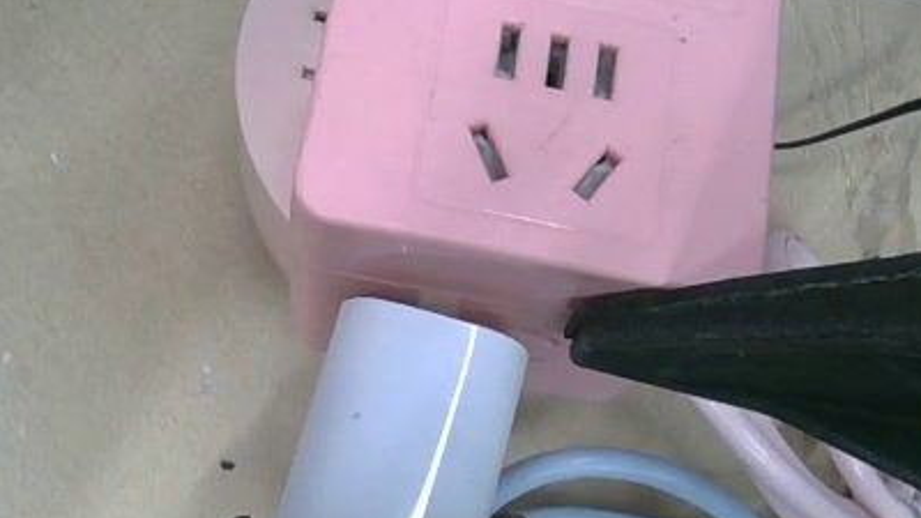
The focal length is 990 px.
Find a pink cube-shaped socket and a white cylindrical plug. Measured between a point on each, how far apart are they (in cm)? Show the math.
Pink cube-shaped socket: pixel (537, 160), depth ≈ 11.9 cm
White cylindrical plug: pixel (401, 447), depth ≈ 12.4 cm
Gap across the image ≈ 3.9 cm
Depth gap = 12.4 - 11.9 = 0.5 cm
Distance = √(gap across the image² + depth gap²) = √(3.9² + 0.5²) = 3.9 cm
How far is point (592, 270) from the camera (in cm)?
11.9
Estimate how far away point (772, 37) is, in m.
0.130
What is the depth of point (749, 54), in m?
0.128
